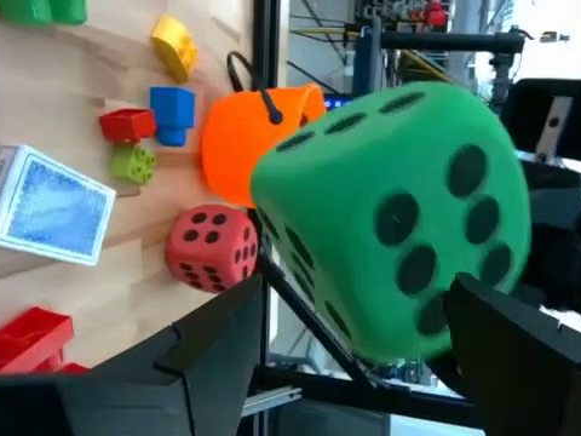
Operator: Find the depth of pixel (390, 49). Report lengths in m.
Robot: 1.16
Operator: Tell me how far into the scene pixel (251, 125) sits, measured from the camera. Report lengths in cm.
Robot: 46
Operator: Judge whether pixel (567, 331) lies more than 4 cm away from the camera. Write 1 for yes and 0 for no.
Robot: 1
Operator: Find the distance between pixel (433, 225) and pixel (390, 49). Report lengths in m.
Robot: 1.18
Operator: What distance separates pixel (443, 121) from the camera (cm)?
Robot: 11
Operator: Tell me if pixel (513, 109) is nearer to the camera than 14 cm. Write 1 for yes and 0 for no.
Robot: 0
